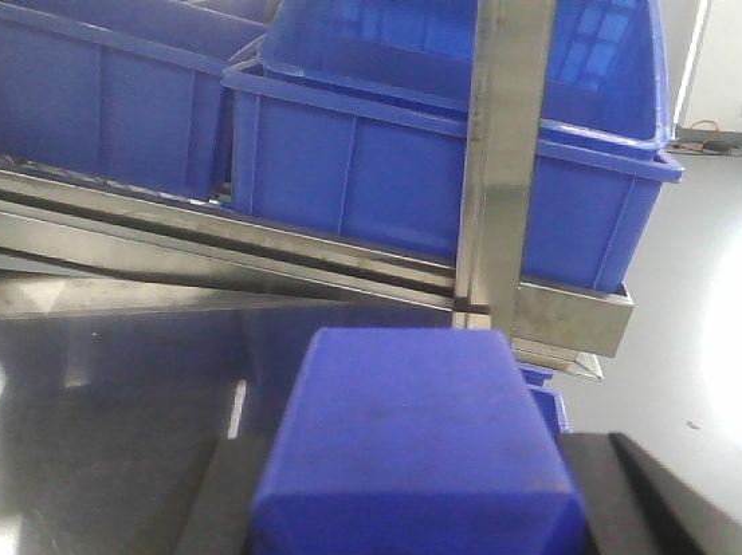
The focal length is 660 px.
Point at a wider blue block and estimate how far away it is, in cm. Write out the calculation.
Position in the image: (417, 510)
Endpoints: (259, 486), (573, 486)
Size in the image = 573 - 259 = 314 px
Actual size ≈ 3.7 cm
Depth = focal length * actual size / size in the image = 660 * 3.7 / 314 = 7.8 cm
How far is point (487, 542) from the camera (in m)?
0.07
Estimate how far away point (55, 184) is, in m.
0.72
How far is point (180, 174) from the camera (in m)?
0.77
